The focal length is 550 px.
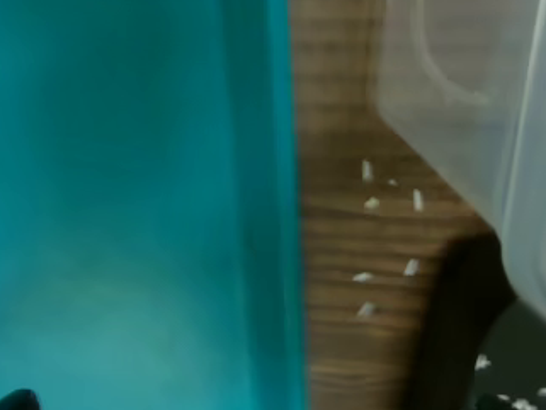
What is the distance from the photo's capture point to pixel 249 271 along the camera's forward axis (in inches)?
7.23

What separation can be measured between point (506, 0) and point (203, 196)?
0.11m

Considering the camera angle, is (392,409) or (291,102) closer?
(291,102)

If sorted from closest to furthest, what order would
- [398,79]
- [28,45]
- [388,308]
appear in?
[28,45], [398,79], [388,308]

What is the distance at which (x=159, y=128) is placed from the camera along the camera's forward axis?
0.16m

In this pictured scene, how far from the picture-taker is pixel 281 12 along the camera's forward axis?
156mm

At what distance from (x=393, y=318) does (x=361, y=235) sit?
0.125ft

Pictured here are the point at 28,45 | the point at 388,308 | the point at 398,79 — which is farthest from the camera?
the point at 388,308

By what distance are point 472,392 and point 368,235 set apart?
58 millimetres

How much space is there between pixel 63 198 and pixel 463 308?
13.1cm

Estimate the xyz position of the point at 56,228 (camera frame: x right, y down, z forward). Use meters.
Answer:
(-0.067, 0.007, 0.167)

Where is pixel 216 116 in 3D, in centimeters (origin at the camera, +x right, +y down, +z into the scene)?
(-1.7, -2.6, 16.2)

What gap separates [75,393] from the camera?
7.50 inches

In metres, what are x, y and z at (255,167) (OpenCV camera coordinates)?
(-0.005, -0.011, 0.171)

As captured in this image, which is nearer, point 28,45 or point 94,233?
point 28,45

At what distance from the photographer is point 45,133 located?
0.16m

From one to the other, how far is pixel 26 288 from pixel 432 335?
14.0 centimetres

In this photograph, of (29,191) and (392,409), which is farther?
(392,409)

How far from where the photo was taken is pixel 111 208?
168mm

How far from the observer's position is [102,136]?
0.524 ft

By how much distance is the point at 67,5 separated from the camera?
145mm

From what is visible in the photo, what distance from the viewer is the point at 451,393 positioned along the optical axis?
0.584ft

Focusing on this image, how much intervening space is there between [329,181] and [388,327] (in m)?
0.06
